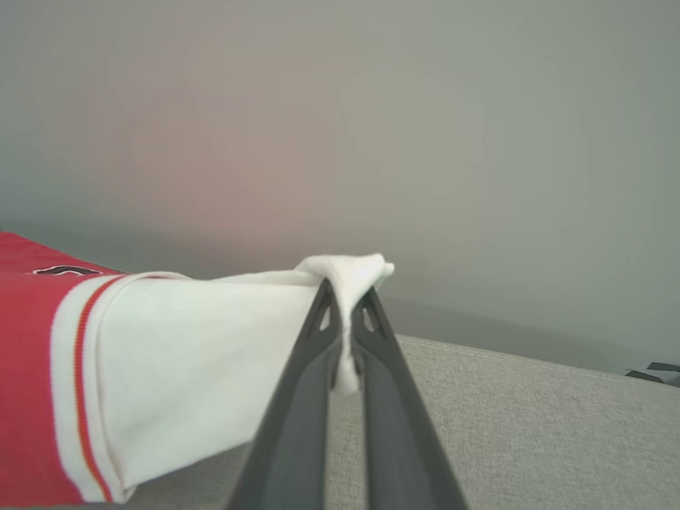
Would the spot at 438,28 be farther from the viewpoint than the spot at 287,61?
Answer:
No.
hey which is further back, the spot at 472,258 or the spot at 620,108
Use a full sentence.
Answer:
Between the spot at 620,108 and the spot at 472,258, the one that lies farther from the camera is the spot at 472,258.
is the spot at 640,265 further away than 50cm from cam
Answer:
No.
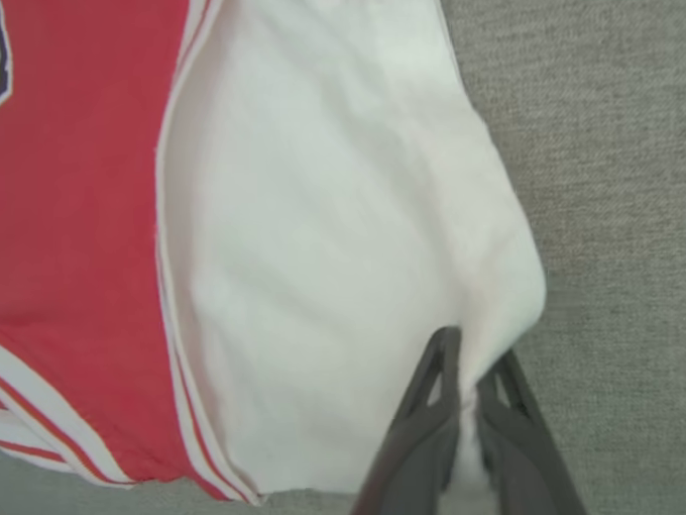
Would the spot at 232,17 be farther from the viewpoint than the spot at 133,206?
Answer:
No.
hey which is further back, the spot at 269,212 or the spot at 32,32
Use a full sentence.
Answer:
Between the spot at 32,32 and the spot at 269,212, the one that lies farther from the camera is the spot at 32,32.
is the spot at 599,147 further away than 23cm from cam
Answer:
No.
